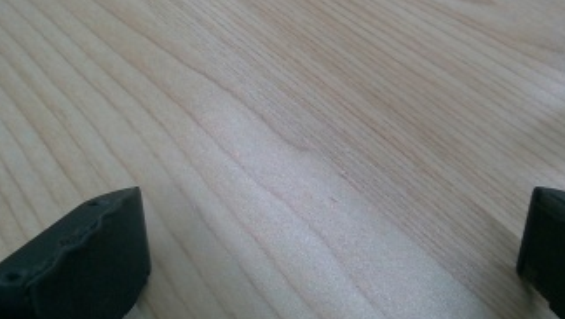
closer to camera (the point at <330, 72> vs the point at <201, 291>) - the point at <201, 291>
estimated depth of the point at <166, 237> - 3.9 in
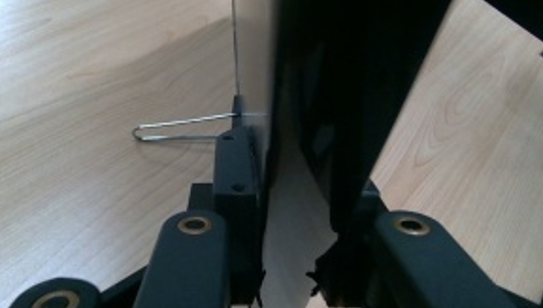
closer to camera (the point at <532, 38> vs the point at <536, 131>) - the point at <536, 131>
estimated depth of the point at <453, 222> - 13.2 in
